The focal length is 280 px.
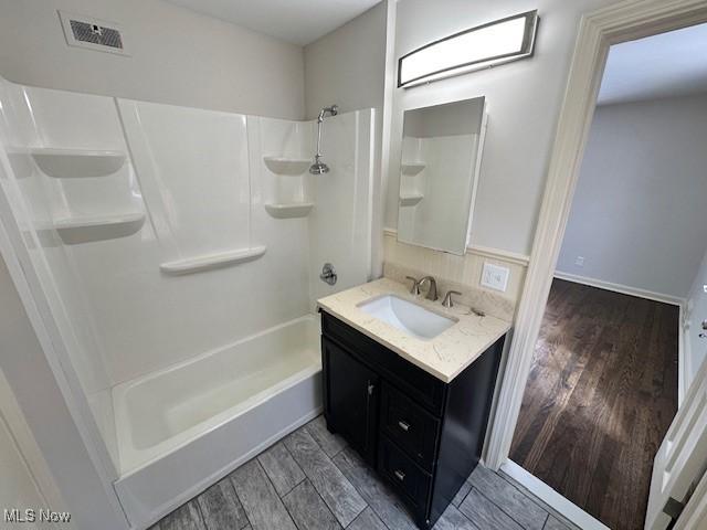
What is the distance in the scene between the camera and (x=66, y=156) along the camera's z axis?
4.07 ft

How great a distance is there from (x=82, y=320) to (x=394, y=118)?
1.90 m

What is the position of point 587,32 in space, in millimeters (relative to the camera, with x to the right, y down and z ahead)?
(762, -758, 914)

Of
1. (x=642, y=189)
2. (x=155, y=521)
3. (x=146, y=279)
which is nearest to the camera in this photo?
(x=155, y=521)

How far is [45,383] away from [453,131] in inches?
71.0

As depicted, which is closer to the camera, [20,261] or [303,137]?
[20,261]

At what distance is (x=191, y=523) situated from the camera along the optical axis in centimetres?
127

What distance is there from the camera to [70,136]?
1.29 metres

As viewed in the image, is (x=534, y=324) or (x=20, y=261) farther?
(x=534, y=324)

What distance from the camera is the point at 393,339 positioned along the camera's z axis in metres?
1.16

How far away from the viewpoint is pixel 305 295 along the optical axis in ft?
8.02

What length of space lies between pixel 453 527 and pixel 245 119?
241cm

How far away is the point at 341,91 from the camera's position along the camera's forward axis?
1.77 m

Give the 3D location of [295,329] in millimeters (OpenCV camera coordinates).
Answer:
(-488, 544, 2359)

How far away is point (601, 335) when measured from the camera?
2.69 m

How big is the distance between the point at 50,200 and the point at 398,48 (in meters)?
1.83

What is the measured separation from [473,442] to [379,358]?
2.23ft

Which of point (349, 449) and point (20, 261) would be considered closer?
point (20, 261)

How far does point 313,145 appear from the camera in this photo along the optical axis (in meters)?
1.98

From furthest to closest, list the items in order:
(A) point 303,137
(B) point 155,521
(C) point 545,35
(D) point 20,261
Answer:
(A) point 303,137 → (B) point 155,521 → (C) point 545,35 → (D) point 20,261

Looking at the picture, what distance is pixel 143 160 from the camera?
4.83 ft

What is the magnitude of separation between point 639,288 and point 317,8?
183 inches

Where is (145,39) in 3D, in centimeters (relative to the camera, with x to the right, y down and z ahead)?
(-108, -117, 145)
